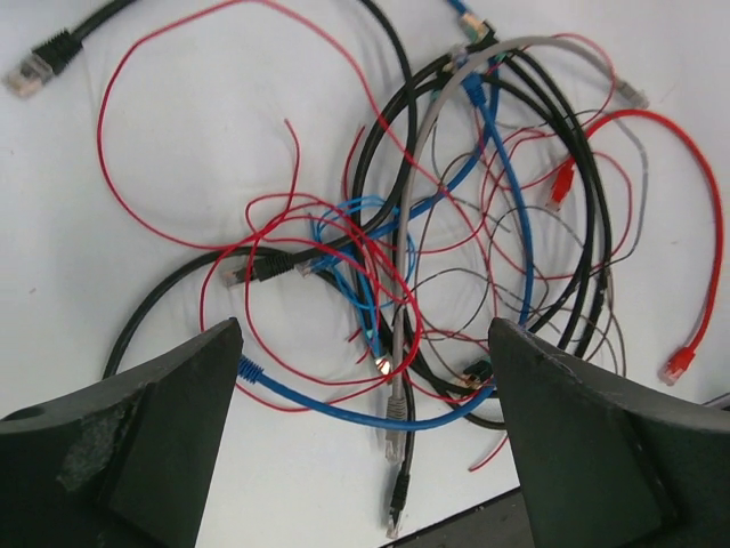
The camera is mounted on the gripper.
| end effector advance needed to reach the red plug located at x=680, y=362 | 4.7 in |
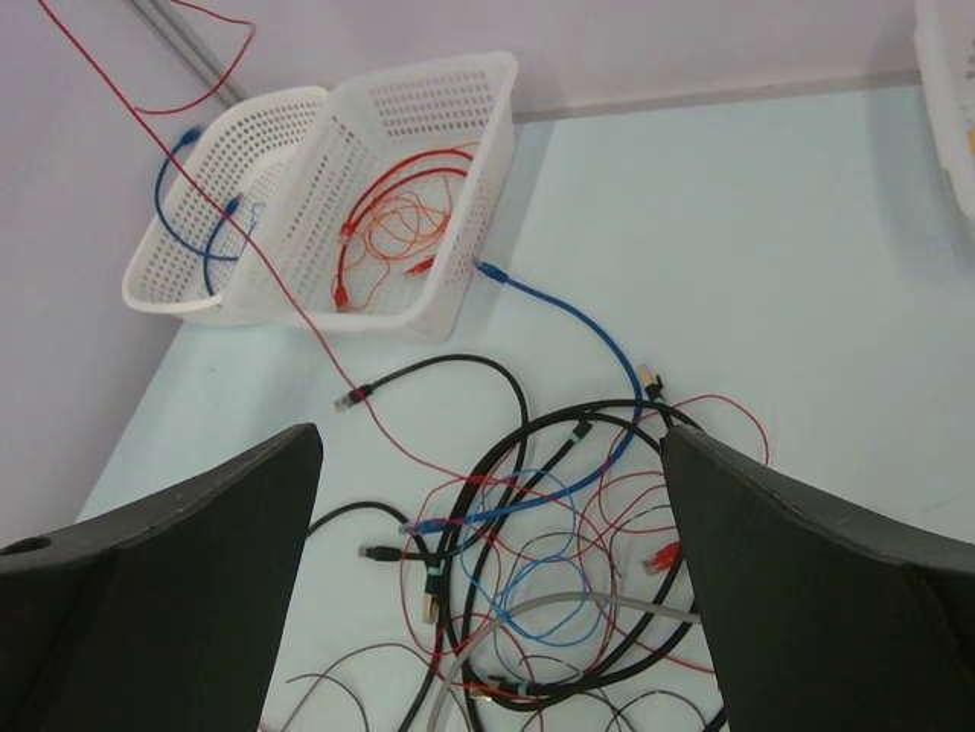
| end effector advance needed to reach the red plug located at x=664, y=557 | 3.4 in |
